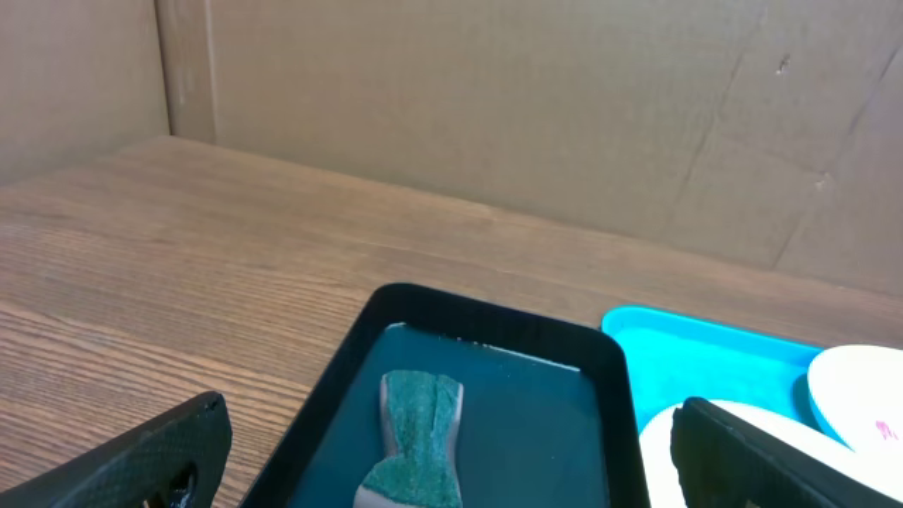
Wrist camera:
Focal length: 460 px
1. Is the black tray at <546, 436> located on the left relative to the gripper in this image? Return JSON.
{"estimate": false}
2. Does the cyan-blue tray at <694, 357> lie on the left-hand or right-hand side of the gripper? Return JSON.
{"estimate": "right"}
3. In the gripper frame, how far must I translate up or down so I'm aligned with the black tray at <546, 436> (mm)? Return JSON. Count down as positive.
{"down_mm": 165}
